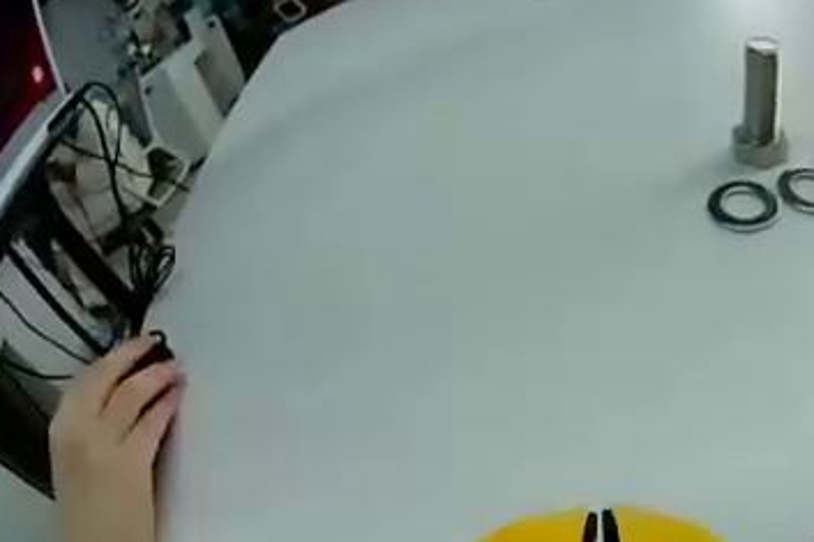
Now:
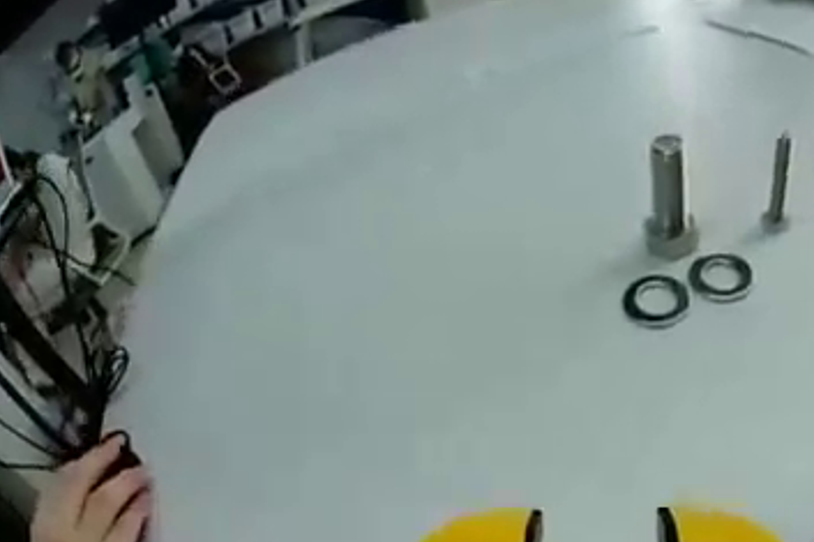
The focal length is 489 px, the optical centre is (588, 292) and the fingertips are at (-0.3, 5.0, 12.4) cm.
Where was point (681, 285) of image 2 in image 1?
[769, 193]
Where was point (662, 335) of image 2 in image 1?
[749, 240]
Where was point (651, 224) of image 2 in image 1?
[739, 132]
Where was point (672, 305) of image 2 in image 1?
[760, 211]
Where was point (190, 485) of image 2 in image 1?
[225, 389]
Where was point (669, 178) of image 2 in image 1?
[763, 81]
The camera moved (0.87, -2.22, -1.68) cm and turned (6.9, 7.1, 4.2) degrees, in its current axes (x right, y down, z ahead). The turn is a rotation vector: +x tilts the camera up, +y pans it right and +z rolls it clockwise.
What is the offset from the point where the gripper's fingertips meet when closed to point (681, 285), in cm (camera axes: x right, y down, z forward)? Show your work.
Same point in image 1: (769, 193)
Lens distortion: too large to triangulate
Depth ≈ 26.5 cm
Right of the camera = (x - centre x) · depth / focal length = (681 - 588) · 26.5 / 489 = 5.0 cm
Down from the camera = (y - centre y) · depth / focal length = (285 - 292) · 26.5 / 489 = -0.4 cm
From the fingertips = (right, down, depth) - fingertips = (5.0, -0.4, 26.5) - (-0.3, 5.0, 12.4) = (5.3, -5.4, 14.1) cm
If I closed now, would that point be between the fingertips? no
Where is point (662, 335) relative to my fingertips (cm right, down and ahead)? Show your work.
Same point in image 1: (749, 240)
Lens distortion: too large to triangulate
Depth ≈ 24.4 cm
Right of the camera = (x - centre x) · depth / focal length = (662 - 588) · 24.4 / 489 = 3.7 cm
Down from the camera = (y - centre y) · depth / focal length = (335 - 292) · 24.4 / 489 = 2.1 cm
From the fingertips = (right, down, depth) - fingertips = (3.7, 2.1, 24.4) - (-0.3, 5.0, 12.4) = (4.0, -2.9, 12.0) cm
If I closed now, would that point be between the fingertips? no
